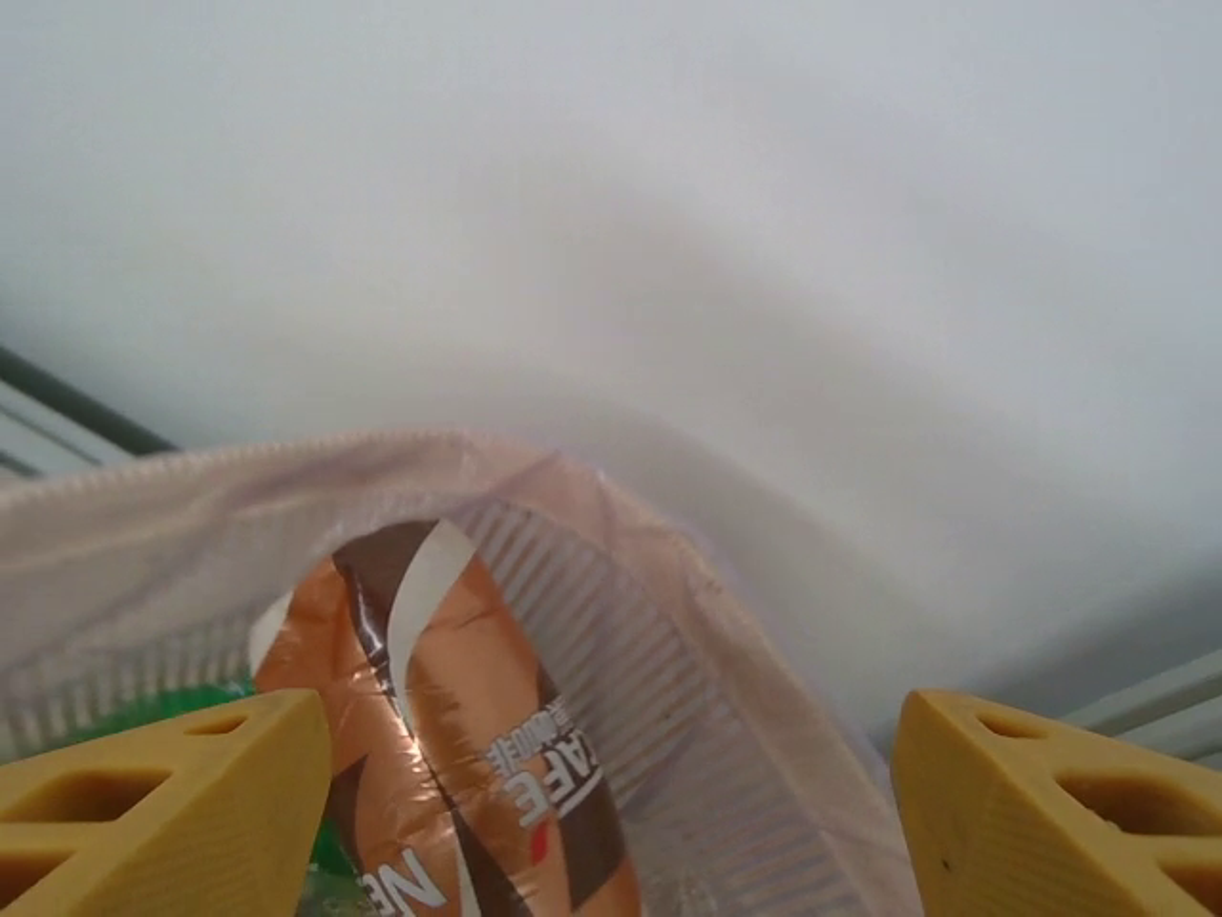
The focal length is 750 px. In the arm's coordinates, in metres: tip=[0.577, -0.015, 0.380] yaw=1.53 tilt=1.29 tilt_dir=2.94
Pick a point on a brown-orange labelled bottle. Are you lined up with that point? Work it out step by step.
Brown-orange labelled bottle: at (459, 747)
Going straight down, the gripper lands at: (411, 895)
Error right in the image ≈ 0.002 m
Error up in the image ≈ 0.025 m
Image right, in the arm's axes = (cos(yaw), sin(yaw)) = (cos(1.53), sin(1.53)) = (0.041, 0.999)
Image up, in the arm's axes = (-sin(yaw), cos(yaw)) = (-0.999, 0.041)
Move = error right * image right + error up * image up = 0.002 * (0.041, 0.999) + 0.025 * (-0.999, 0.041) = (-0.025, 0.003) m
New position = tip + move = (0.577, -0.015) + (-0.025, 0.003) = (0.552, -0.012) m
Distance to move = sqrt((-0.025)^2 + 0.003^2) = 0.025 m
Lined up (within 0.02 m)? 0.025 >= 0.02, so no
